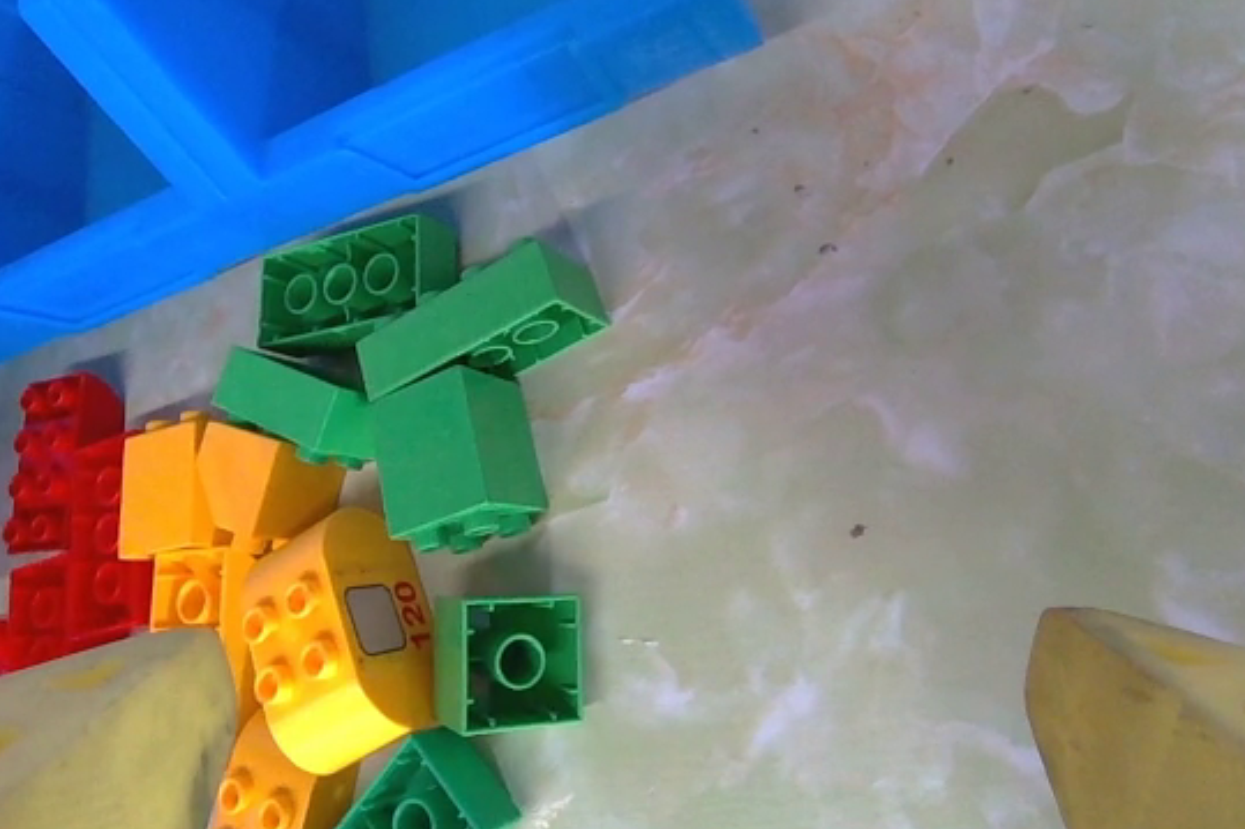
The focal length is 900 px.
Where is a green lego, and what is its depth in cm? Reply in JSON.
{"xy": [516, 310], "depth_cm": 23.5}
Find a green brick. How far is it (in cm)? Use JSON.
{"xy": [453, 437], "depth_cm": 23.4}
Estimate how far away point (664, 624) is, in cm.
23.1
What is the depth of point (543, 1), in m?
0.294
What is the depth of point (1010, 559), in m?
0.200
